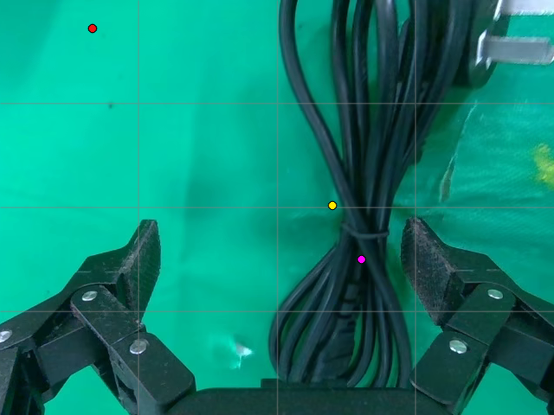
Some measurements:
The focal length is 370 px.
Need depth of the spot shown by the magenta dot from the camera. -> Approx. 6.3 inches
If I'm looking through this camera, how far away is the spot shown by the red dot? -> Approx. 7.0 inches
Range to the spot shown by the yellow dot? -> Approx. 6.8 inches
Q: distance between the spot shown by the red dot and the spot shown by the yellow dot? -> Approx. 5.7 inches
